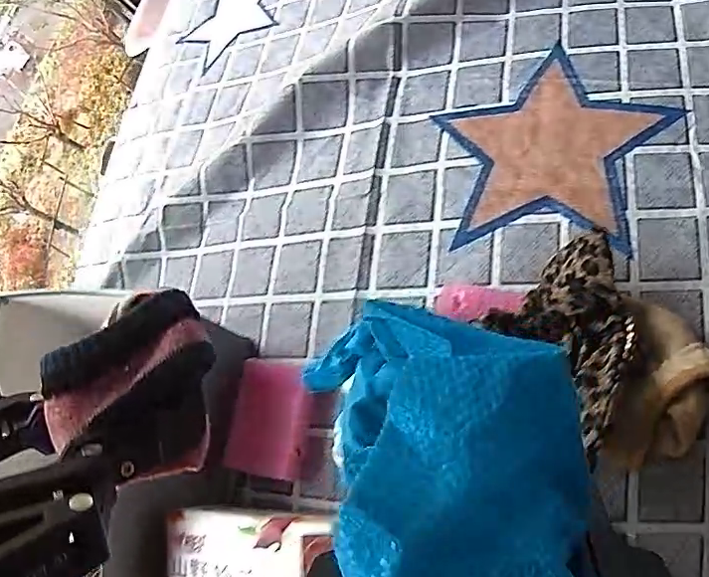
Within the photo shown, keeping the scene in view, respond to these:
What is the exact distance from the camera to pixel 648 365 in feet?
0.819

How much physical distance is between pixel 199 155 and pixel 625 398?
0.385 metres

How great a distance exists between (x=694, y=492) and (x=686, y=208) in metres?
0.152

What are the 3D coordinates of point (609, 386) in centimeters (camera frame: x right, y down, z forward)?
(10.1, 3.9, 22.7)

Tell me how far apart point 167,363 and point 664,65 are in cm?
32.6

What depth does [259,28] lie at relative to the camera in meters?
0.522

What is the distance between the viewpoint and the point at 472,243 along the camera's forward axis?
350 millimetres

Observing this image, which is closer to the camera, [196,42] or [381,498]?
[381,498]

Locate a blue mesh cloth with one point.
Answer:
(473,538)

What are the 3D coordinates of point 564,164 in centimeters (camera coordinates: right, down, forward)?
(11.9, -7.4, 33.8)

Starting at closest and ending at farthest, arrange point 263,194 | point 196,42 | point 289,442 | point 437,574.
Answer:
point 437,574 → point 289,442 → point 263,194 → point 196,42

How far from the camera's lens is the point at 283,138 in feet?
1.456

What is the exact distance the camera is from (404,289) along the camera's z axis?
362 millimetres

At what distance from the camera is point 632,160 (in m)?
0.318

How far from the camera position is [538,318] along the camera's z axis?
270 mm

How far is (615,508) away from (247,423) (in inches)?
8.40

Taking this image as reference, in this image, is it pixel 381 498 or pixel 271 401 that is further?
pixel 271 401

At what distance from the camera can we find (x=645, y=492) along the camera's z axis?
0.256m
